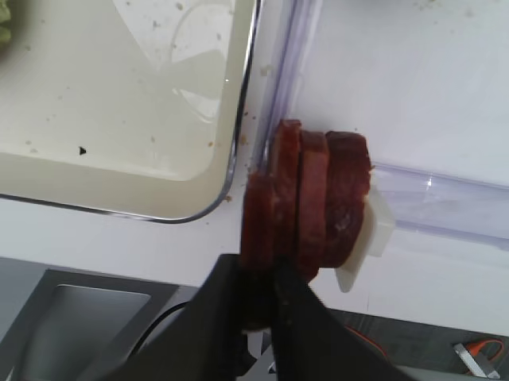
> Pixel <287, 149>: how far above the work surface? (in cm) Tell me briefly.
Its height is 4.9 cm.
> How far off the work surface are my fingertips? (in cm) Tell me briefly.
The tips are 8.9 cm up.
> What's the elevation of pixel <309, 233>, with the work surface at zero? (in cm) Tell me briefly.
It's 7.2 cm up.
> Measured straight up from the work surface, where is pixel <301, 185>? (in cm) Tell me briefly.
Its height is 6.2 cm.
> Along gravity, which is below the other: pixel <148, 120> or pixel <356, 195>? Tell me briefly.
It's pixel <148, 120>.
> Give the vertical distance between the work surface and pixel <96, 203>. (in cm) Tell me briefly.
Its height is 2.2 cm.
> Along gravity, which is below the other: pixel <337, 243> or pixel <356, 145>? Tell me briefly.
It's pixel <356, 145>.
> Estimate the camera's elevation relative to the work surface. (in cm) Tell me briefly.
It's 18.0 cm up.
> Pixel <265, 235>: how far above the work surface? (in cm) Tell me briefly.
It's 9.0 cm up.
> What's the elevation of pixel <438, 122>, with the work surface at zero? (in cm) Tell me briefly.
Its height is 0.0 cm.
